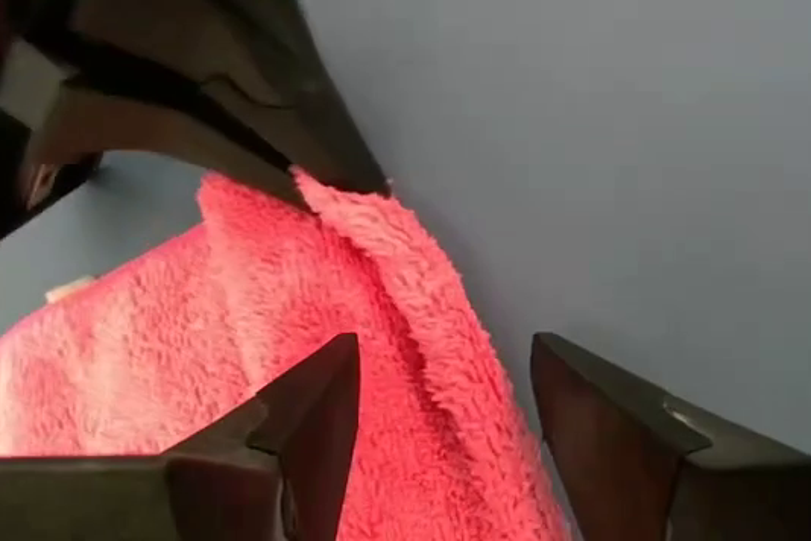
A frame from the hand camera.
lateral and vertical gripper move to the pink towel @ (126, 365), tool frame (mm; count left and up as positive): [98, -27]
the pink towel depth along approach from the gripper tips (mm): 41
